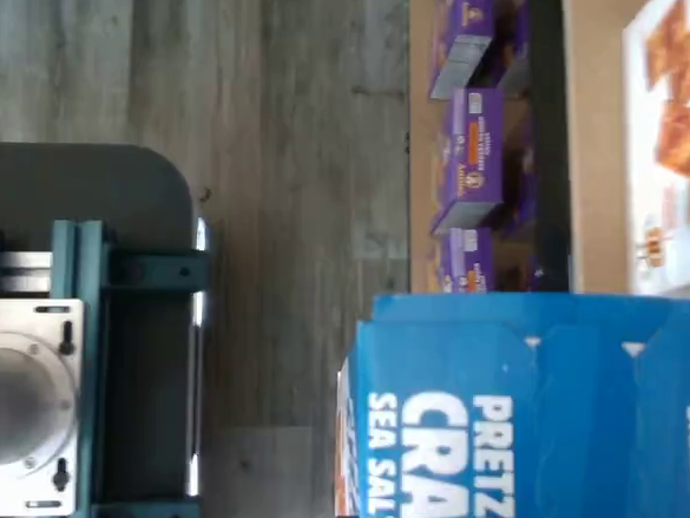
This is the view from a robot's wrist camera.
Input: am i right that the spot at 513,31 is further from camera than the spot at 199,43
Output: Nope
Input: Less than 400 mm from the camera: is that where the spot at 172,234 is?
Output: Nope
Input: Camera distance of the spot at 350,293, in millimetres? A rough figure will do.
Output: 1059
Input: How far from the camera would you say the spot at 155,392 is, in millimetres? A rough figure will do.
Output: 709
Input: Depth of the spot at 308,484 from the viewer, in millimetres? A rough figure will do.
Output: 1008
